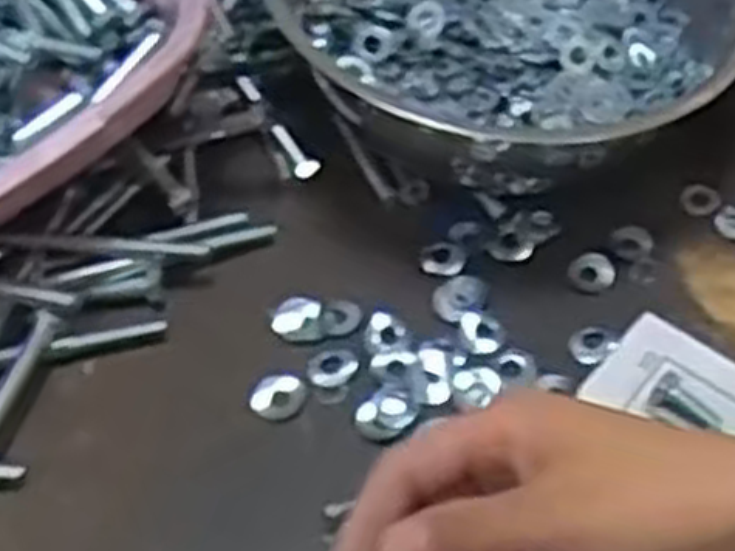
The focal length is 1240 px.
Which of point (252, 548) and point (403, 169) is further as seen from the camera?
point (403, 169)

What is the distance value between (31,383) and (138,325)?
0.05 metres

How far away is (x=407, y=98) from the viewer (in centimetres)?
63.0

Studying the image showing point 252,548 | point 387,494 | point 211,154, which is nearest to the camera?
point 387,494

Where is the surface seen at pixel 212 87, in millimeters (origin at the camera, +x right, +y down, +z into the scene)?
(-80, -98, 644)

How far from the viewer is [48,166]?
1.792 ft

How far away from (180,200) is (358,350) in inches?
4.69

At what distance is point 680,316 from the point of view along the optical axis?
58.0 cm

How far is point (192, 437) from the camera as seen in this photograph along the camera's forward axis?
1.850 ft

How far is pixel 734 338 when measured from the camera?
0.57 metres

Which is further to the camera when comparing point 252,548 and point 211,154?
point 211,154

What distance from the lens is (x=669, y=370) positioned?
0.55 m

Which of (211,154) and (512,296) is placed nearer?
(512,296)

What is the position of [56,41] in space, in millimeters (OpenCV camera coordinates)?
(-151, -114, 610)

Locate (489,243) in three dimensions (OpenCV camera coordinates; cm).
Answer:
(6.1, -1.6, 61.5)

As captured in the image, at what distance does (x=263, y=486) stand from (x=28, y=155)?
17.5cm

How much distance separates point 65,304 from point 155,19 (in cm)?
14.2

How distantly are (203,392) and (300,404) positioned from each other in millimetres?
46

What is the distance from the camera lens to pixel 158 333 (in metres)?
0.59

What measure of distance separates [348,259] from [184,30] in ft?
0.46

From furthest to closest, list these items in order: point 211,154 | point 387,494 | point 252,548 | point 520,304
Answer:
point 211,154
point 520,304
point 252,548
point 387,494

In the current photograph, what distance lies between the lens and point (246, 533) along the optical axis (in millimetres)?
538

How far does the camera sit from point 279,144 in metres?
0.65
